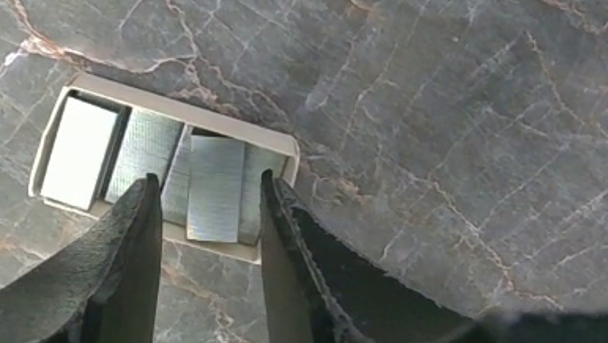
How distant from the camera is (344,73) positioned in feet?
0.539

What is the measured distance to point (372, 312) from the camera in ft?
0.265

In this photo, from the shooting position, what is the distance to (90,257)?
97 millimetres

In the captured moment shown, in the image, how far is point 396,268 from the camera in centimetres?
18.5

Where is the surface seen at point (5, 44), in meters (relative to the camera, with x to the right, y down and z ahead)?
(-0.071, -0.030, 0.152)

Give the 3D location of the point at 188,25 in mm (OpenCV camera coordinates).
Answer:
(-27, -34, 156)

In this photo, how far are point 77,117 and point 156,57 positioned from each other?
2.3 centimetres

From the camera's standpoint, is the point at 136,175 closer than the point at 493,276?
Yes

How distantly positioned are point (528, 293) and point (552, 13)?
74 millimetres

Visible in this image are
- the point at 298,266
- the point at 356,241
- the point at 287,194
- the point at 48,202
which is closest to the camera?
the point at 298,266

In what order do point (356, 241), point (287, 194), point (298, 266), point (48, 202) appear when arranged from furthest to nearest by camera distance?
point (356, 241), point (48, 202), point (287, 194), point (298, 266)

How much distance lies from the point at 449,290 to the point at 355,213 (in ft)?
0.113

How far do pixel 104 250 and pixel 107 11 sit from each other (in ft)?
0.244

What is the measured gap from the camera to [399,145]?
0.173 m

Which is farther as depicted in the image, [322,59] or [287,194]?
[322,59]

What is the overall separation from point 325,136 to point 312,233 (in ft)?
0.200

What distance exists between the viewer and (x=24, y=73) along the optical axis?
0.155 meters

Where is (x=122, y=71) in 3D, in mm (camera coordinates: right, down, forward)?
(-44, -24, 159)

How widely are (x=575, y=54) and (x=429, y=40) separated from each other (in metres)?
0.035

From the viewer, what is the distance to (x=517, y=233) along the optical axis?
18.5 centimetres

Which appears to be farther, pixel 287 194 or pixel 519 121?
pixel 519 121

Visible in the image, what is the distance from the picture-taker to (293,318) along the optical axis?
0.305ft

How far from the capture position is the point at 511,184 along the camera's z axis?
0.589 ft
